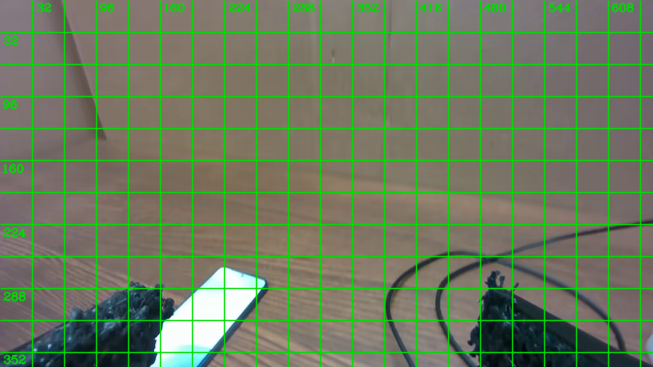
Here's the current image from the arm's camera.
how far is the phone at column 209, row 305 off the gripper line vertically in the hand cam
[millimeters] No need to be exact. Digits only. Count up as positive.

-211

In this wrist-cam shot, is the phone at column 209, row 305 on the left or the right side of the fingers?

left

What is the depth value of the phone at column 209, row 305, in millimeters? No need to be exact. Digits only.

374

